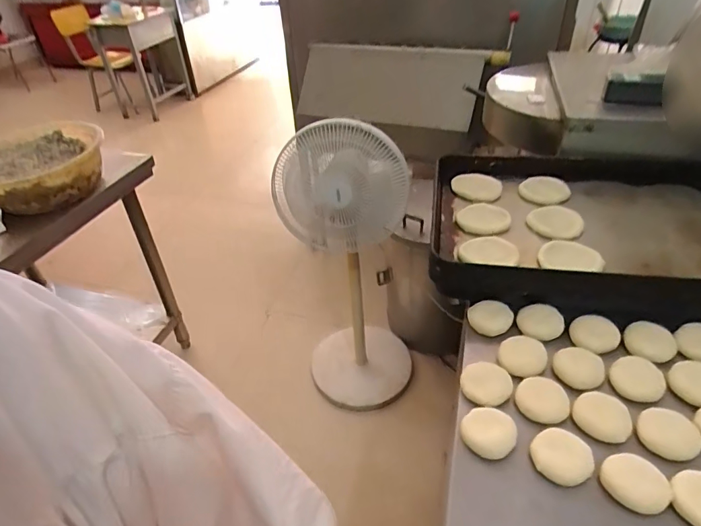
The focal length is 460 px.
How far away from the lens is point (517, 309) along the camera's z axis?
775mm

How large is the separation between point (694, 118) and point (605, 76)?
0.215 metres

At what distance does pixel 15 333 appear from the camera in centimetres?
18.3

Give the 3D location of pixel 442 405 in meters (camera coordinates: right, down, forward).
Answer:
(0.315, 0.490, 1.583)

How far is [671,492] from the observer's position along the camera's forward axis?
526 mm

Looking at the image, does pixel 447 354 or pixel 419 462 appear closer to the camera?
pixel 419 462

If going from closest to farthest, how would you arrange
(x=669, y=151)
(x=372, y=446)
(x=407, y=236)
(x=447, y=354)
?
(x=669, y=151), (x=407, y=236), (x=372, y=446), (x=447, y=354)

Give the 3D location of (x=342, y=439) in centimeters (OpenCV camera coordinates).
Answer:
(-2.6, 59.7, 156.1)

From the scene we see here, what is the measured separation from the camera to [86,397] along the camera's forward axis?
19.8cm

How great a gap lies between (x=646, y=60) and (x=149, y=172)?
4.762ft

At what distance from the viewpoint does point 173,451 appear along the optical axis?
0.726ft

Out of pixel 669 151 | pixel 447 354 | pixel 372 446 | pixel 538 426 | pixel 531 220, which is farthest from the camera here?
pixel 447 354

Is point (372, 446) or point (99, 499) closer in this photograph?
point (99, 499)

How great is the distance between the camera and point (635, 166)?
1002mm

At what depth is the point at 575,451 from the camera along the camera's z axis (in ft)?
1.816

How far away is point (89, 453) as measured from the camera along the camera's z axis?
0.192 m

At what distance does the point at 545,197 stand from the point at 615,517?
60.7 cm

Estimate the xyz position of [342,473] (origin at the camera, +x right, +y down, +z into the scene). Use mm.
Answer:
(-28, 688, 1512)

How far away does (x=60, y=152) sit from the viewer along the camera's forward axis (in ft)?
4.363

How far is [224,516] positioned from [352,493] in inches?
53.18

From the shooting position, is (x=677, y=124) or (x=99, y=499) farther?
(x=677, y=124)

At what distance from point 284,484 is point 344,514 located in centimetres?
132.0

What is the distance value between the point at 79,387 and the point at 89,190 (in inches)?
48.28
